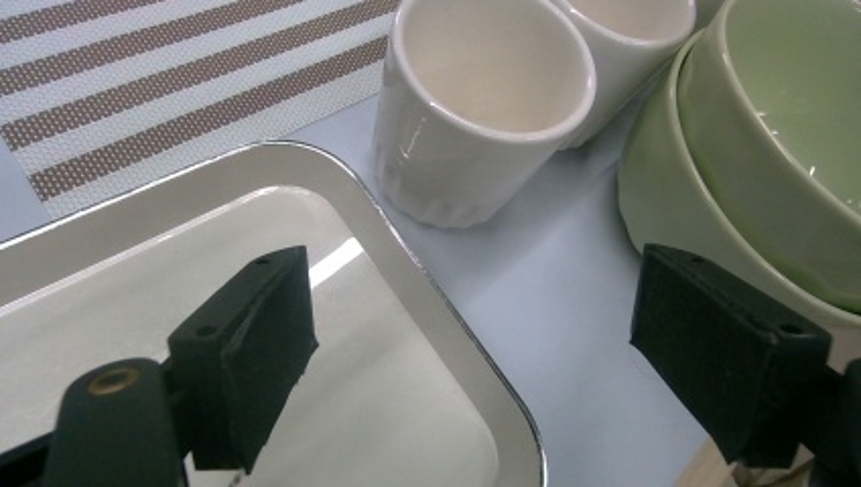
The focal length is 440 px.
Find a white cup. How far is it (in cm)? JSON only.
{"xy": [488, 90], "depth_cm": 17.4}
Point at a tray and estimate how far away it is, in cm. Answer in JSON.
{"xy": [405, 414], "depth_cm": 14.6}
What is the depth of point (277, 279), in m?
0.080
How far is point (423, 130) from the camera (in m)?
0.127
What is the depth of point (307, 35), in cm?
20.0
